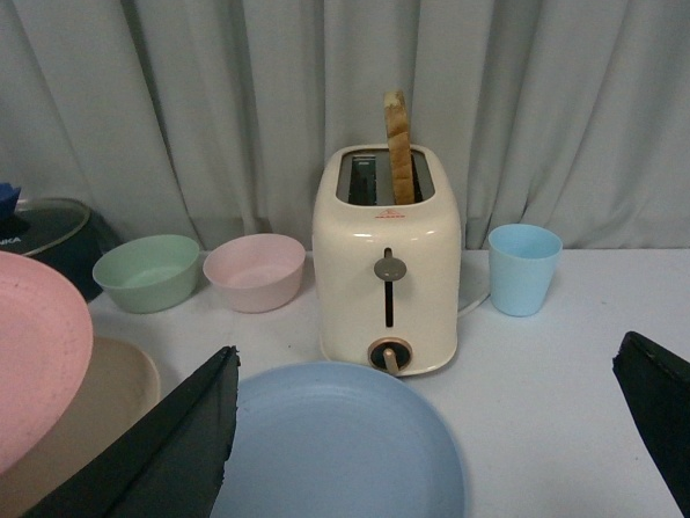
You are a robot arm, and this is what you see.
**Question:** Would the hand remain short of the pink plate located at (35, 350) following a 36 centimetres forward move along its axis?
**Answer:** no

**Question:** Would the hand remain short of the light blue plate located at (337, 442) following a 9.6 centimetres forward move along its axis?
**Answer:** yes

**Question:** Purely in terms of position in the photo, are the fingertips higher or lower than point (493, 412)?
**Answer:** The fingertips are higher in the photo.

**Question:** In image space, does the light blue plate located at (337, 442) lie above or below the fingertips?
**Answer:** The light blue plate located at (337, 442) appears below the fingertips in the picture.

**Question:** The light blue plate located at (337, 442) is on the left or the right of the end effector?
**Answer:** The answer is left.

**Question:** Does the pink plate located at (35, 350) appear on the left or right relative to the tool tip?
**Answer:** Left for the pink plate located at (35, 350).

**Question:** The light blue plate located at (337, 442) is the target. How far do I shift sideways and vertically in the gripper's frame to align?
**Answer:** Shift 3.6 centimetres to the left and 25.4 centimetres down.

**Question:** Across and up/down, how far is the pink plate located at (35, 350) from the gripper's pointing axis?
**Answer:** In gripper coordinates, pointing the fingers straight at the pink plate located at (35, 350) calls for a shift of 25.2 centimetres to the left and 16.2 centimetres down.

